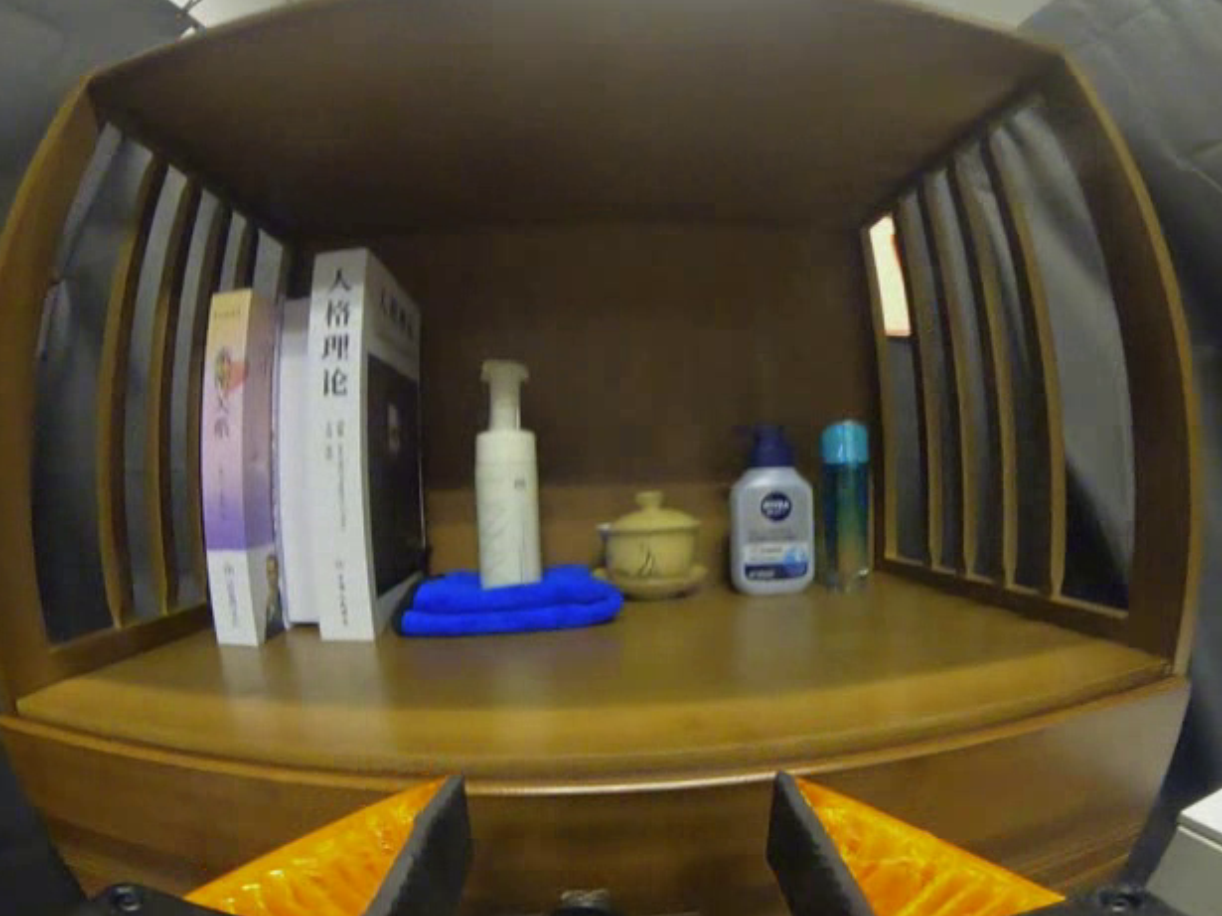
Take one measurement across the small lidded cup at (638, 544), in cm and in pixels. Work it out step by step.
True size ≈ 7.2 cm
Edge pixels: (601, 546), (703, 542)
Size in the image = √((703 − 601)² + (546 − 542)²) = 102 px
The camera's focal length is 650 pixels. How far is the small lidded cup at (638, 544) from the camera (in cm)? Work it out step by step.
Depth = focal length × true size / size in the image = 650 × 7.2 / 102 = 45.9 cm
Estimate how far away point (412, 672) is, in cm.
29.7
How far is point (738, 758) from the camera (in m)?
0.206
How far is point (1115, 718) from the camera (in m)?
0.206
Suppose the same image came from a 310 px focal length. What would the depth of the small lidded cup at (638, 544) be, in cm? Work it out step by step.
Depth = focal length × true size / size in the image = 310 × 7.2 / 102 = 21.9 cm
